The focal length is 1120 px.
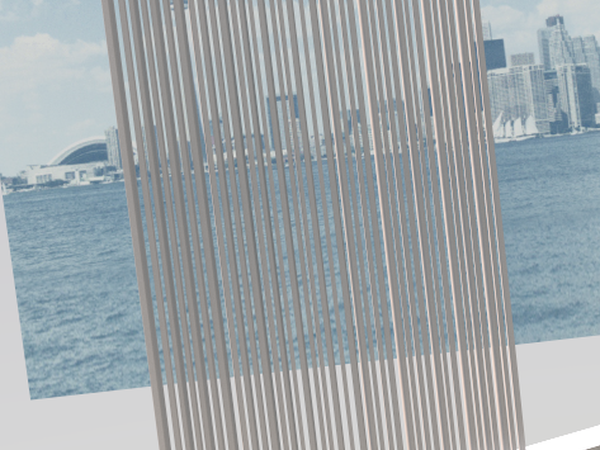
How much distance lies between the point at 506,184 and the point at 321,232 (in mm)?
5547

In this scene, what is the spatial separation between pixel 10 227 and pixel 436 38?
31436mm

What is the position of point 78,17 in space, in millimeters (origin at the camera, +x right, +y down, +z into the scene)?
(-6225, -5892, 32838)

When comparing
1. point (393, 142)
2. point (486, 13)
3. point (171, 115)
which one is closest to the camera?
point (171, 115)

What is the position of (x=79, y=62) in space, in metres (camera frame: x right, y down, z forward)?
(-6.21, -4.61, 32.92)

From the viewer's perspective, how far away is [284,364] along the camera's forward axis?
9.79 ft

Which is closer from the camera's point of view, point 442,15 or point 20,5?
point 442,15

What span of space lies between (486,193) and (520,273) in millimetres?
29675

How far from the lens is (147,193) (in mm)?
2823

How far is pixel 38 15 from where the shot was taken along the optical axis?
108ft

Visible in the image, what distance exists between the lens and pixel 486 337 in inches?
128

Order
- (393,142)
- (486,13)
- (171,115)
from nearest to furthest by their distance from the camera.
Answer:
(171,115), (393,142), (486,13)

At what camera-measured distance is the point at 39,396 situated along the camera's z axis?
33.7m

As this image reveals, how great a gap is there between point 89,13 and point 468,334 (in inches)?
1217

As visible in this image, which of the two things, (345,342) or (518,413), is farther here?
(345,342)

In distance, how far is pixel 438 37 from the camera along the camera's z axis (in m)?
3.18

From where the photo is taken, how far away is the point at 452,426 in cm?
321

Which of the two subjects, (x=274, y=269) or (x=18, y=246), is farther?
(x=18, y=246)

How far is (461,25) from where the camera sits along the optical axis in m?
3.22

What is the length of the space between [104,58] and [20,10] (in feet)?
8.78

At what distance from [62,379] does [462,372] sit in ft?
103

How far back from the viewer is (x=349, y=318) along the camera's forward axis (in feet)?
10.0

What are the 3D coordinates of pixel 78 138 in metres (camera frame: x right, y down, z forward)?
(-6.27, -2.46, 33.07)
